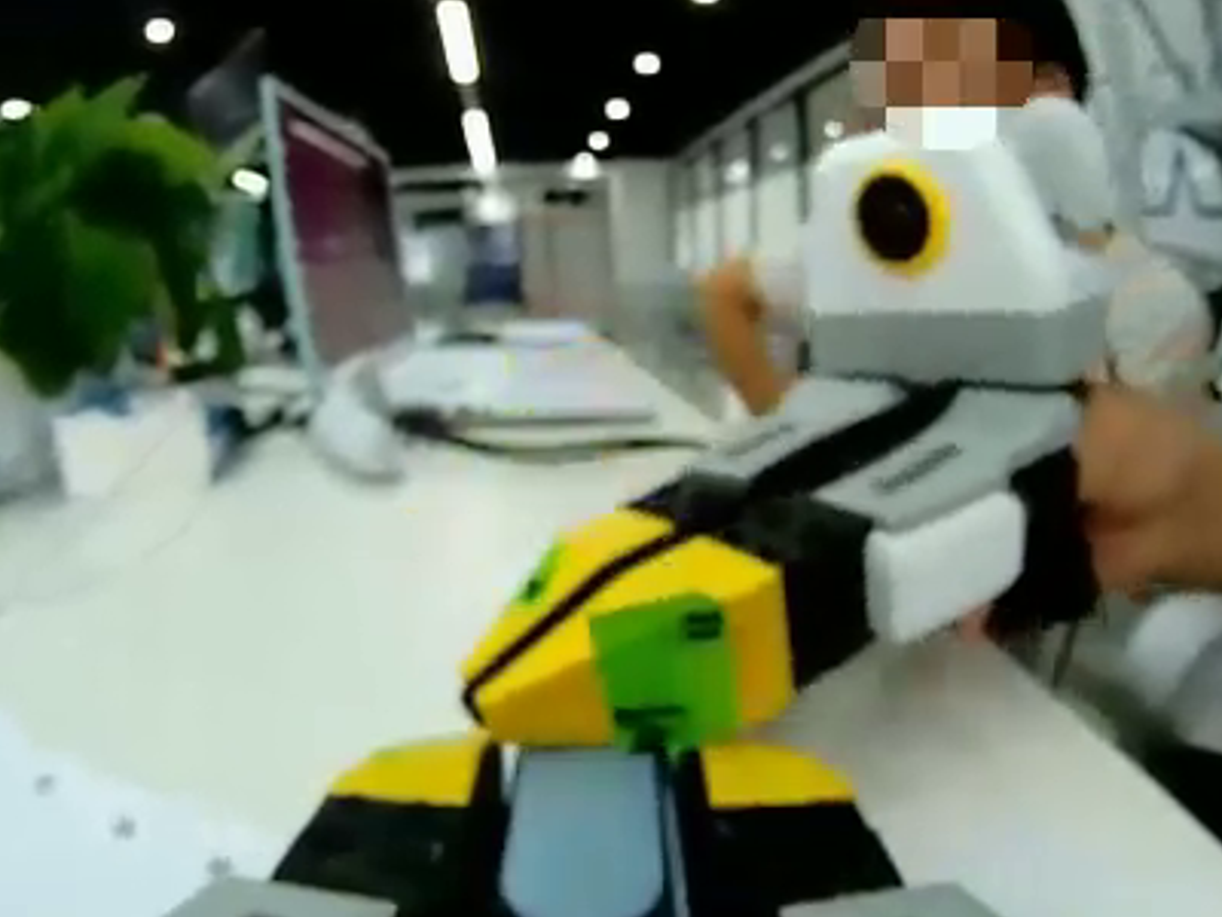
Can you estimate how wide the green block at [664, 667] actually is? 1.9 cm
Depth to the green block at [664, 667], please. 9.0 cm
